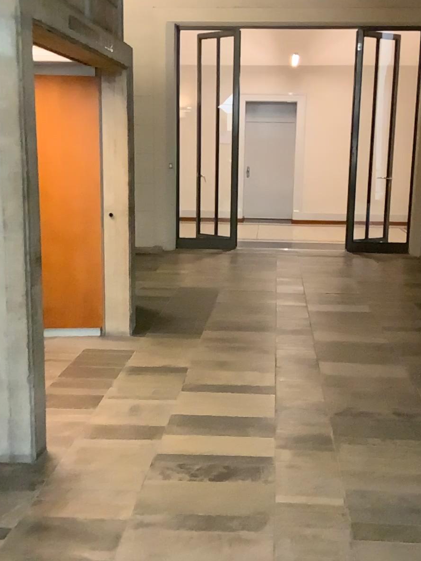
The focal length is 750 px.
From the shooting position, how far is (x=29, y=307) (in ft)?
11.7

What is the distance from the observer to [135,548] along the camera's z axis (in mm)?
2879

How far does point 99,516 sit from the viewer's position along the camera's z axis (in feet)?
10.3

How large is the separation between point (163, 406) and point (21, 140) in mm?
1771

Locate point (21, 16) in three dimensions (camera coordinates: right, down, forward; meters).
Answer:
(-0.85, -1.19, 3.43)

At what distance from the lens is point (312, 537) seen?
296 cm

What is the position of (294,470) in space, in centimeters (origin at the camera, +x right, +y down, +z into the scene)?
(40, 90, 357)

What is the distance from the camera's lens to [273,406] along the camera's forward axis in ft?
14.4

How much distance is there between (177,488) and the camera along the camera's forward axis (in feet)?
11.1

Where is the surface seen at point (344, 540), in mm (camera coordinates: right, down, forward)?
(523, 1017, 2934)

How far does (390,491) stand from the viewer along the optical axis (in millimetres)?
3354

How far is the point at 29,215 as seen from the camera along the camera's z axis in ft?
11.5

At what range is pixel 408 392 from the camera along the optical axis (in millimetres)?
4667

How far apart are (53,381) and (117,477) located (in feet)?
4.74
